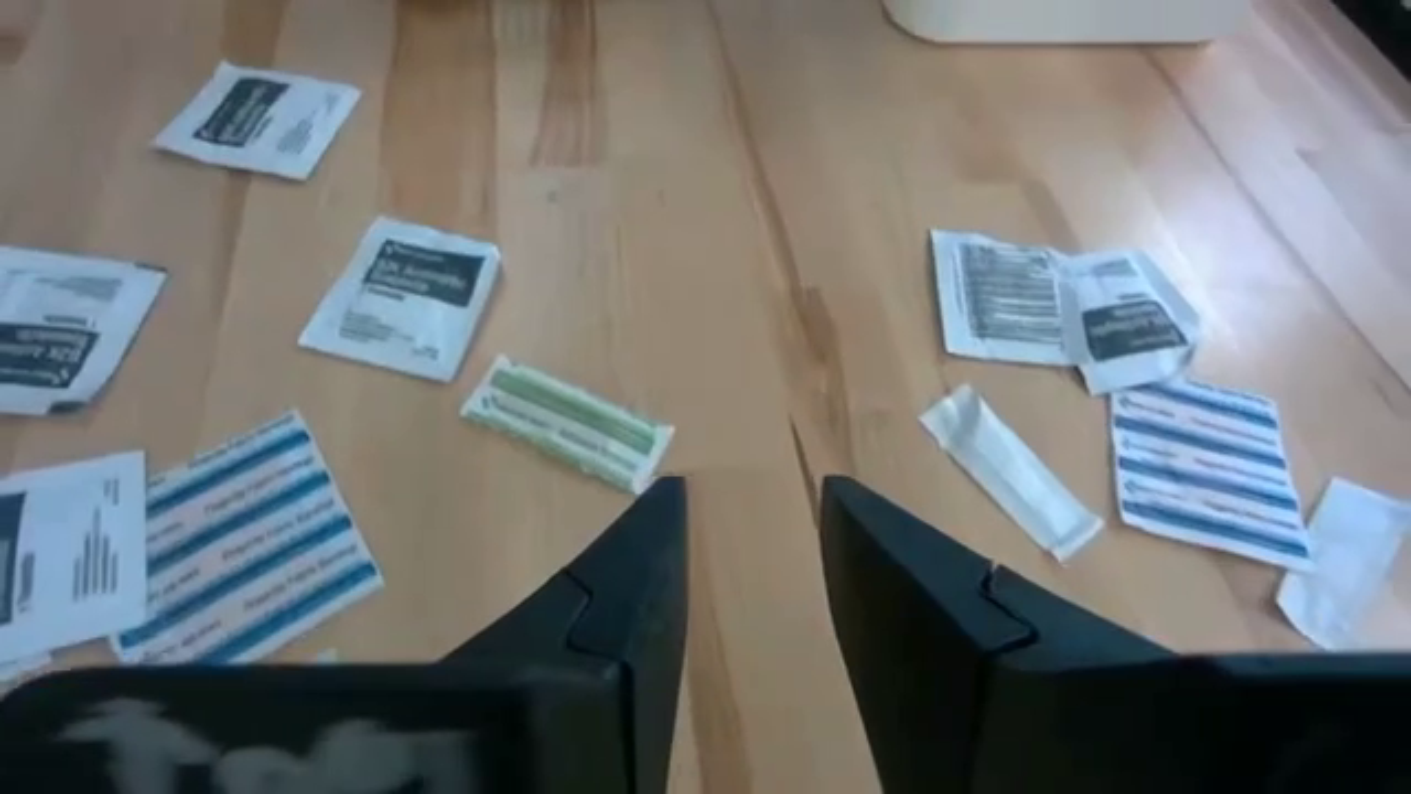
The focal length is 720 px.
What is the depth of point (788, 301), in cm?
24.9
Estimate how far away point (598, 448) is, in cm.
21.4
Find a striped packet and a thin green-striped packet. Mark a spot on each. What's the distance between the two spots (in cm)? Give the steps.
Striped packet: pixel (1207, 492), depth: about 22.6 cm
Thin green-striped packet: pixel (525, 404), depth: about 21.9 cm
Difference in the image plane: about 21.6 cm
Depth difference = 22.6 - 21.9 = 0.7 cm
Total distance = sqrt(difference in the image plane^2 + depth difference^2) = sqrt(21.6^2 + 0.7^2) = 21.6 cm
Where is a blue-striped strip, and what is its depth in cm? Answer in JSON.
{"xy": [340, 526], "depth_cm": 19.5}
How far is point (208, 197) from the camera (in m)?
0.246
